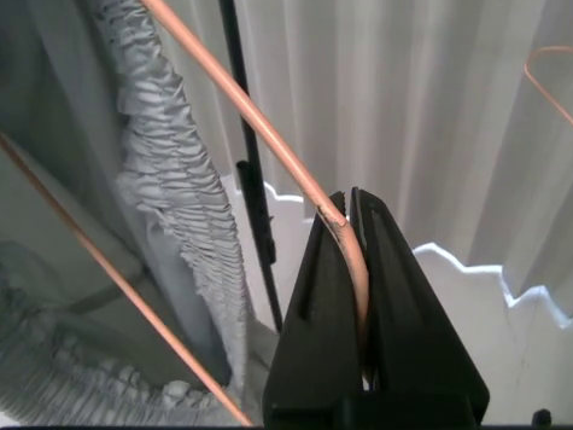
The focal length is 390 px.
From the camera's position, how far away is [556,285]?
120.1cm

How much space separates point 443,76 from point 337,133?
0.442m

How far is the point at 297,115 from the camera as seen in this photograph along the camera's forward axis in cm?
137.9

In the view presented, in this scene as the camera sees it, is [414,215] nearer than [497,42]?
No

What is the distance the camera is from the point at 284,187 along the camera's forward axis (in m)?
1.740

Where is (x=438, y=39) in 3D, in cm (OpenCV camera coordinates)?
(39.1, -45.1, 96.6)

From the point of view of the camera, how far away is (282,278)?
4.778 feet

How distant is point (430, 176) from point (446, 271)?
0.381 m

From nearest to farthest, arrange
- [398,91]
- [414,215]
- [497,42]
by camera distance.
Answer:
[497,42] < [398,91] < [414,215]

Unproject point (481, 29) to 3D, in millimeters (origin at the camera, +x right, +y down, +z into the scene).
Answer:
(475, -450, 903)

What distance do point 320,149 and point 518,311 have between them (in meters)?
0.889

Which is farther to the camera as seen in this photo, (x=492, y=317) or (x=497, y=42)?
(x=492, y=317)

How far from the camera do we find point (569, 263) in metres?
1.125

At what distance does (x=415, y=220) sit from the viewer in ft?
4.526

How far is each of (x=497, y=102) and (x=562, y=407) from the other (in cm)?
86.9

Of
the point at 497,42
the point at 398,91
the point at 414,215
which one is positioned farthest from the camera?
the point at 414,215

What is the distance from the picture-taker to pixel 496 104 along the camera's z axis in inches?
38.91

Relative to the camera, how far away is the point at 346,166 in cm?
144.7

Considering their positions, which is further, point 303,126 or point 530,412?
point 303,126

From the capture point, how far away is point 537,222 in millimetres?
1103

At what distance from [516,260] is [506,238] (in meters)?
0.079

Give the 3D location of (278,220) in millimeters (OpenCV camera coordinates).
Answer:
(-32, 22, 1661)

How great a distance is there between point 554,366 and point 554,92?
0.803 meters
